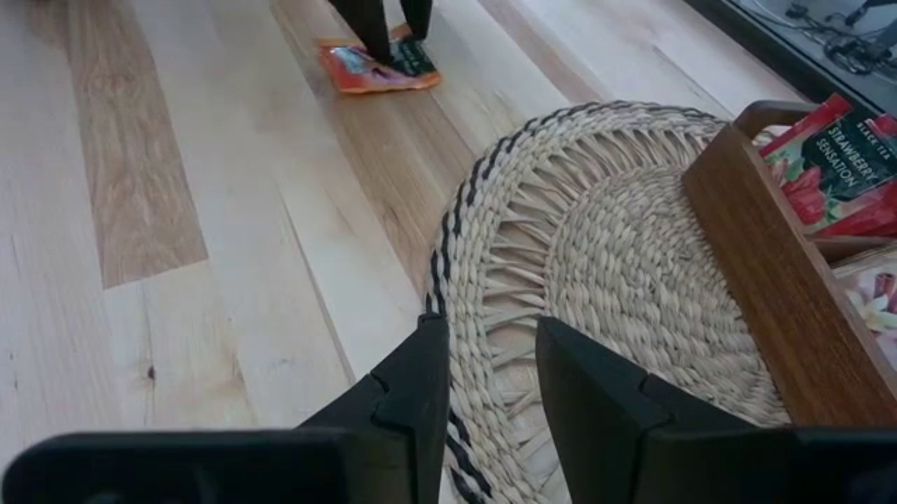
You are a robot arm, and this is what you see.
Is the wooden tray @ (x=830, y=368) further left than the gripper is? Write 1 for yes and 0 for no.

0

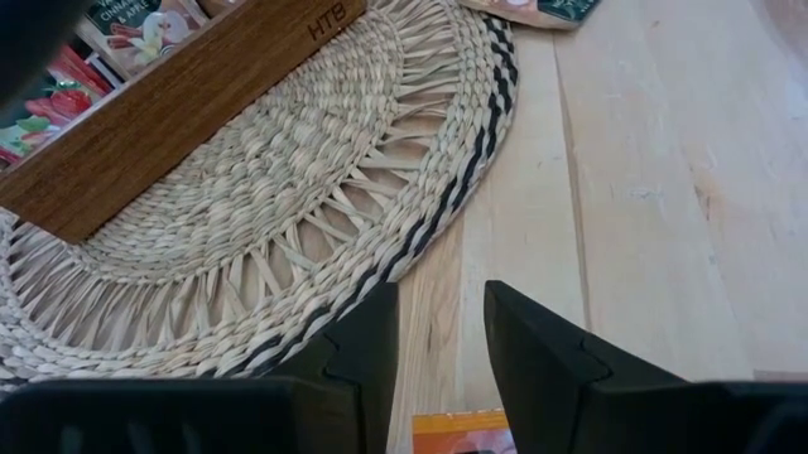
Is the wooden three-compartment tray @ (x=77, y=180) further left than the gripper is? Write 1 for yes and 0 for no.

1

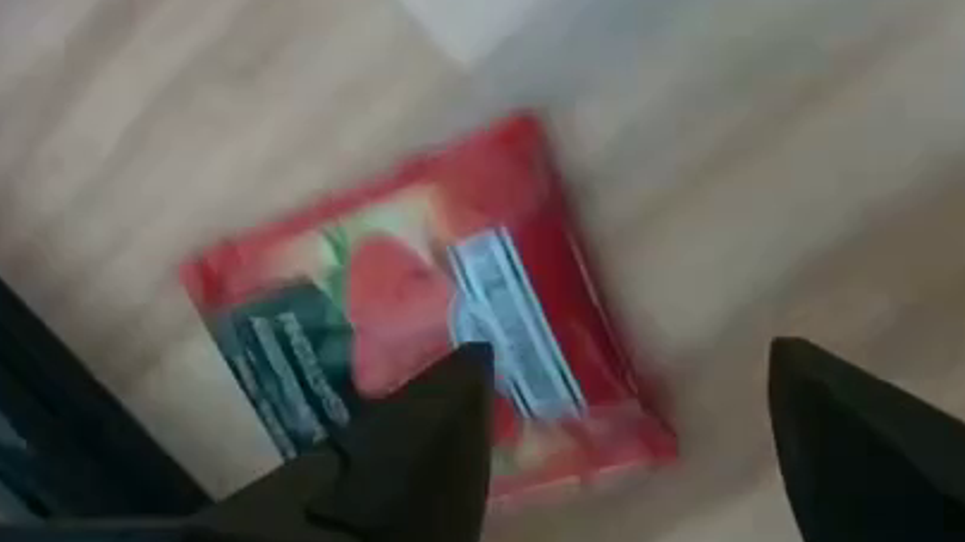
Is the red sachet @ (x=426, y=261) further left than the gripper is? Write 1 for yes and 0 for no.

1

